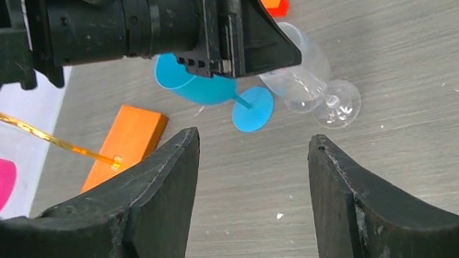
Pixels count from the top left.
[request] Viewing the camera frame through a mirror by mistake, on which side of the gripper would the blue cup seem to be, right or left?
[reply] Right
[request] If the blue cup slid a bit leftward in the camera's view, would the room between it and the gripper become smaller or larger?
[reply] Larger
